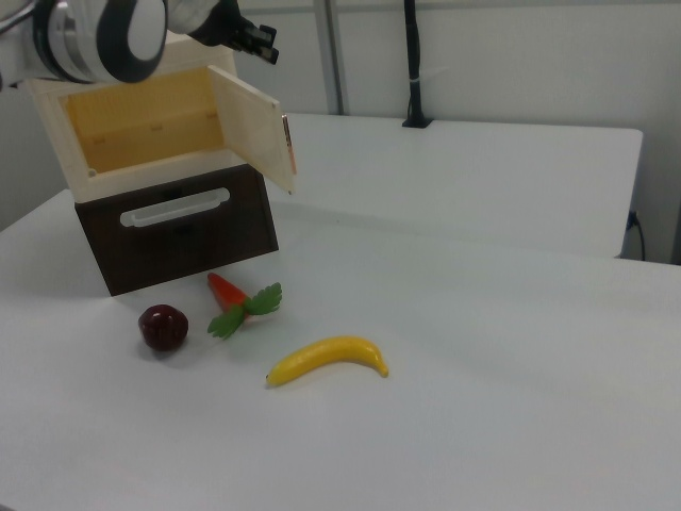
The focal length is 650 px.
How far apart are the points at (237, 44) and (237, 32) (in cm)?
2.5
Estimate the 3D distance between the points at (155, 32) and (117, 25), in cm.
4.6
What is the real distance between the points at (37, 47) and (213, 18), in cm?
20.5
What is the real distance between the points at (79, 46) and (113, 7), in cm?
5.5
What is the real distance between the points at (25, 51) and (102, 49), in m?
0.110
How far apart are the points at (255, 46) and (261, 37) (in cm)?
5.0
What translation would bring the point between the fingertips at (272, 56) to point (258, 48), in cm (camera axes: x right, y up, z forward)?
-1.6, -0.3, -5.0
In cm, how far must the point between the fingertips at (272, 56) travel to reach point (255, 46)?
6.3
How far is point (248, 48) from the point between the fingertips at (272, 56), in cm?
7.8
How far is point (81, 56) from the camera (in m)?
0.679
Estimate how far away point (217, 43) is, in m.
0.832
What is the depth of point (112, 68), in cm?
67.8
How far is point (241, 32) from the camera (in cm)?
83.7
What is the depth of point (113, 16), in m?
0.659
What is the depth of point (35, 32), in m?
0.700
